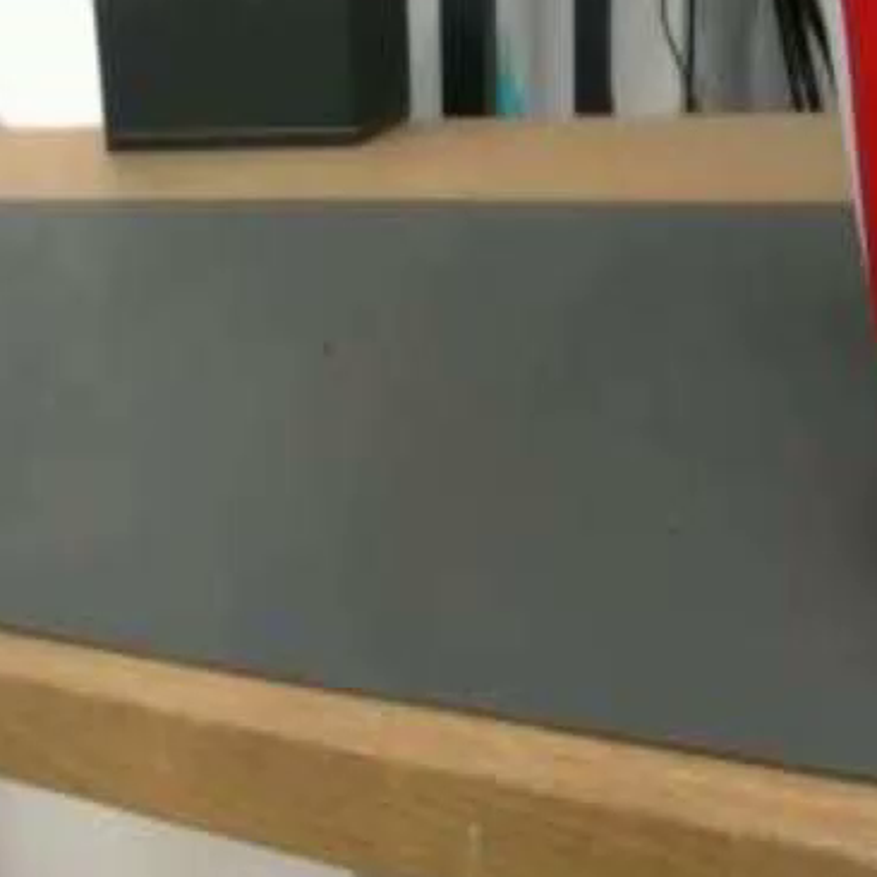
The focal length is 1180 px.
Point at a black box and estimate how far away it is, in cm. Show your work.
Position in the image: (279, 49)
Edges: (101, 65), (407, 42)
Size in the image = sqrt((407 - 101)^2 + (65 - 42)^2) = 307 px
True size: about 22.4 cm
Depth = focal length * true size / size in the image = 1180 * 22.4 / 307 = 86.1 cm
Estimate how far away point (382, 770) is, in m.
0.25
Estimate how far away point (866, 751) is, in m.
0.23
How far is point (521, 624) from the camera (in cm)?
27.7
